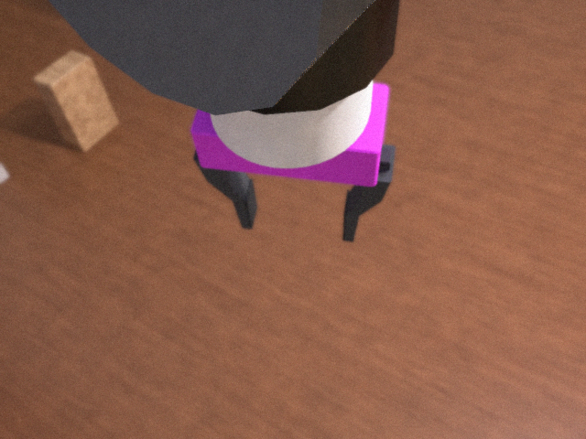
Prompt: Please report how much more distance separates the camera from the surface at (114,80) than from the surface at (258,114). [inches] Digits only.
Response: 89.8

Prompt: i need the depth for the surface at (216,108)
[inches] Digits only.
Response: 6.8

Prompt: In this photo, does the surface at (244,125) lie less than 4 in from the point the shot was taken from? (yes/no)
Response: no

